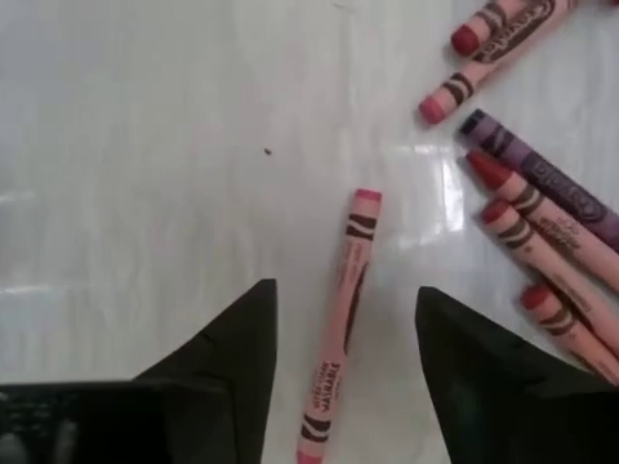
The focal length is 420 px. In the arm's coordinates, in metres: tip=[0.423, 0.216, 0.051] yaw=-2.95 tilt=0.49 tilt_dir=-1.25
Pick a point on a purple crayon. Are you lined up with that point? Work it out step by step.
Purple crayon: at (583, 213)
Spot straight below the gripper: (346, 303)
Gap right in the picture ≈ 0.069 m
Gap up in the picture ≈ 0.025 m
Picture right, in the arm's axes = (cos(yaw), sin(yaw)) = (cos(-2.95), sin(-2.95)) = (-0.982, -0.190)
Picture up, in the arm's axes = (-sin(yaw), cos(yaw)) = (0.190, -0.982)
Move = gap right · picture right + gap up · picture up = 0.069 · (-0.982, -0.190) + 0.025 · (0.190, -0.982) = (-0.063, -0.038) m
New position = tip + move = (0.423, 0.216) + (-0.063, -0.038) = (0.360, 0.178) m
Length of the move = √((-0.063)² + (-0.038)²) = 0.074 m
Lined up (within 0.02 m)? 0.074 ≥ 0.02, so no
